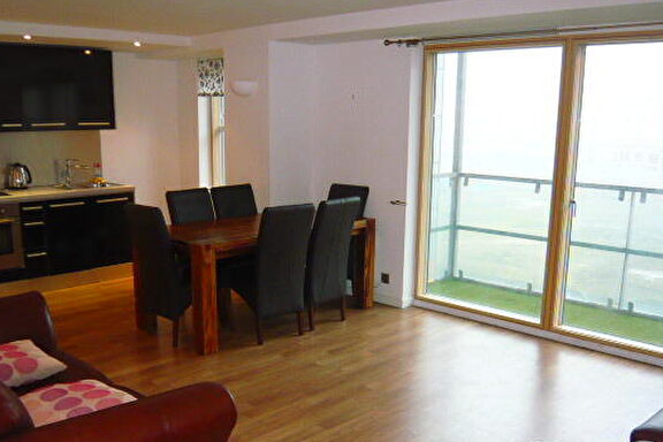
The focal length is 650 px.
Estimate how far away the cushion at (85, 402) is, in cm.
261.7
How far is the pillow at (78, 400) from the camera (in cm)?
261.7
